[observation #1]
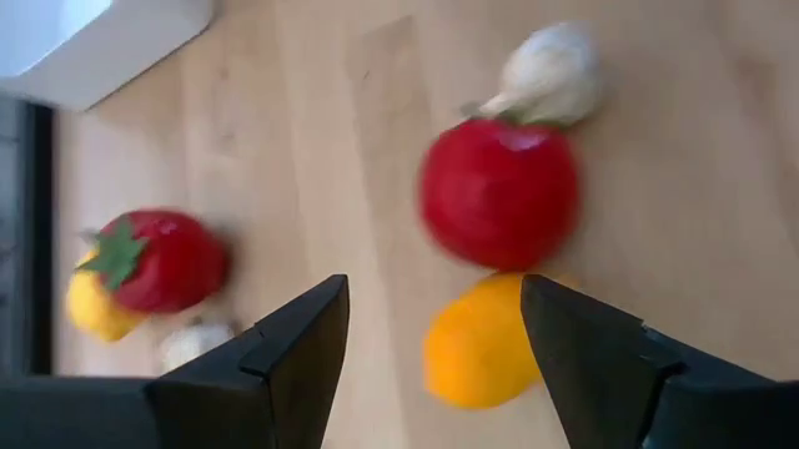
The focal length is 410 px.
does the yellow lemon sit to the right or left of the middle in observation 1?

left

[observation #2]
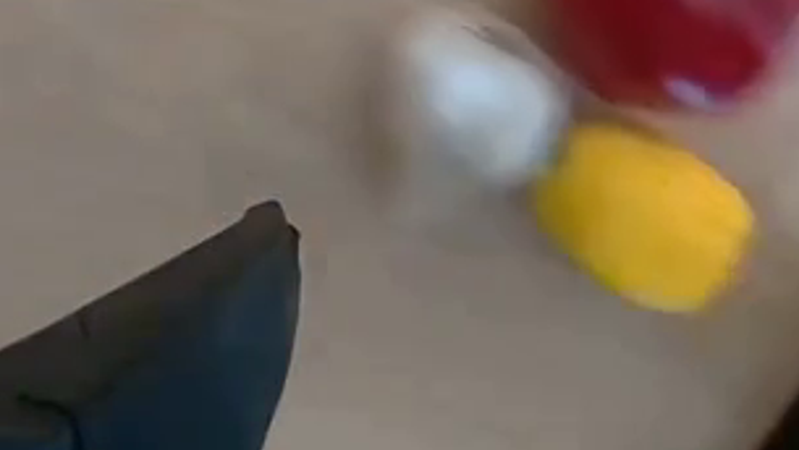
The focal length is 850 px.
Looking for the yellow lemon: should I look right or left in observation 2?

right

